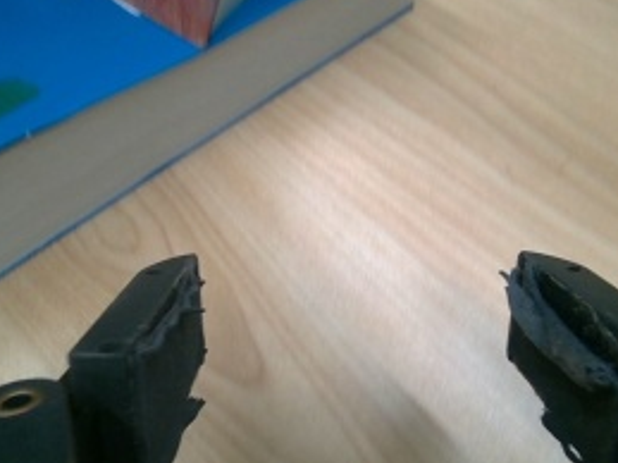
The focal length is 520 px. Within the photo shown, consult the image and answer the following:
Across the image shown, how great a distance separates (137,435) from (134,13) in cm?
11.7

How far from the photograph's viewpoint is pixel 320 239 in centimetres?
14.7

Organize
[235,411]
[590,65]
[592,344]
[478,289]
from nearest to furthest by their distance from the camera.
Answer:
[592,344] → [235,411] → [478,289] → [590,65]

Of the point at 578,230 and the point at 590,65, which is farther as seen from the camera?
the point at 590,65

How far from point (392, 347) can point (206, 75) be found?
0.290 ft

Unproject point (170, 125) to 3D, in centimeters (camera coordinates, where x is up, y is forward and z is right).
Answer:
(3.0, 14.6, -3.8)

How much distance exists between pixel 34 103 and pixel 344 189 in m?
0.084

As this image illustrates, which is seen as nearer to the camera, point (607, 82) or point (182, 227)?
point (182, 227)

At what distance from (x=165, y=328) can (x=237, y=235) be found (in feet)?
0.240

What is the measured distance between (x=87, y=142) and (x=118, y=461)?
0.282 feet

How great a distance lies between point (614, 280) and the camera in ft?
0.479

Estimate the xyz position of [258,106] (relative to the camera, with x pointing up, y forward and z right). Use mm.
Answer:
(41, 173, -17)

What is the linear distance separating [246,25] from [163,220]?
0.192 feet

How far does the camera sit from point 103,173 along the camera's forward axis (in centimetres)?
13.9

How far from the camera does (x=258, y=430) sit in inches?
4.61

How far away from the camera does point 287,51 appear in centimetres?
16.5

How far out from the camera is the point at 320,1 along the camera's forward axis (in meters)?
0.160

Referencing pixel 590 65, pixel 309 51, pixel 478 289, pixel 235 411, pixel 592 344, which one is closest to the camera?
pixel 592 344

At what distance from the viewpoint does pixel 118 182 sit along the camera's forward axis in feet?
0.476

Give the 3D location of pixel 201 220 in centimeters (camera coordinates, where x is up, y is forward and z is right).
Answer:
(0.3, 14.8, -3.0)

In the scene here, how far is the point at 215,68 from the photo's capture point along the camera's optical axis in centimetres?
14.5

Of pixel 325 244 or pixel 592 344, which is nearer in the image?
pixel 592 344

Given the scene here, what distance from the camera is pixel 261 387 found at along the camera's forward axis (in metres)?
0.123
